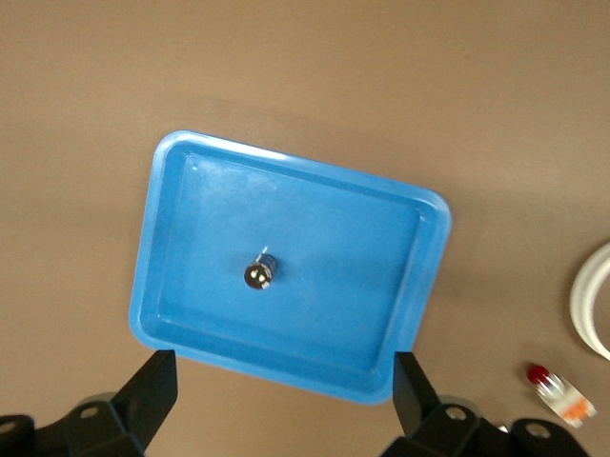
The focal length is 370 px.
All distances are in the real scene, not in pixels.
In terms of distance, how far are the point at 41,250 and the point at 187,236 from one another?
18.7cm

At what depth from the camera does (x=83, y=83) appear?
416mm

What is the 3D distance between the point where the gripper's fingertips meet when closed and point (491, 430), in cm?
8.7

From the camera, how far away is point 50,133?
0.427m

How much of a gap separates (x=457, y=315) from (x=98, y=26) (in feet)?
1.730

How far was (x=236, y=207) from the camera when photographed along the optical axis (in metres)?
0.432

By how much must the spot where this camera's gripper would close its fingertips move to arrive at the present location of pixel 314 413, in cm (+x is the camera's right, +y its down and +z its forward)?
(1.8, 17.1, 30.9)

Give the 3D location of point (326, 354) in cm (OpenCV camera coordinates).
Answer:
(2.3, 15.1, 45.7)

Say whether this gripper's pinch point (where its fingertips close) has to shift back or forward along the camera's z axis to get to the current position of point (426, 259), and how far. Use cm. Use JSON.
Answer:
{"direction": "forward", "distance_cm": 24.5}

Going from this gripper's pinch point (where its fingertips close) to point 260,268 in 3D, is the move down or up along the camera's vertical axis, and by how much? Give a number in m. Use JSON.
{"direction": "up", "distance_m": 0.024}

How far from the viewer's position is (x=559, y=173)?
16.05 inches

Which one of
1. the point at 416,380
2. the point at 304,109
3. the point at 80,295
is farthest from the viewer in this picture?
the point at 80,295

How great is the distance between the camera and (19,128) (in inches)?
16.85

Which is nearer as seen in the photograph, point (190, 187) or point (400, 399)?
point (400, 399)

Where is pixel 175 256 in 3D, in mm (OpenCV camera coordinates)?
(-160, 29, 446)

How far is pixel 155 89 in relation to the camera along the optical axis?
41.3 cm

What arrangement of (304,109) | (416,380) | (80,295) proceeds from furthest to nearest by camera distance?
(80,295)
(304,109)
(416,380)

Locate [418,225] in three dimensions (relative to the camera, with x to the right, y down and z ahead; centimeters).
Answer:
(12.7, -0.9, 42.4)

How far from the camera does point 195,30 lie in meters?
0.401

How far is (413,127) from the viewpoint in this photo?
406 millimetres

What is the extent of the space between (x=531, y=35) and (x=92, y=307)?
595 millimetres

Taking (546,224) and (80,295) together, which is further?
(80,295)

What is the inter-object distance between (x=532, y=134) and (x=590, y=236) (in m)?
0.136

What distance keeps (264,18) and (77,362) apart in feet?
1.577

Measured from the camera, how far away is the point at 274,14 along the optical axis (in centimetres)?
39.4

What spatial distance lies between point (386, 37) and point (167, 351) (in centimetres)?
38.2
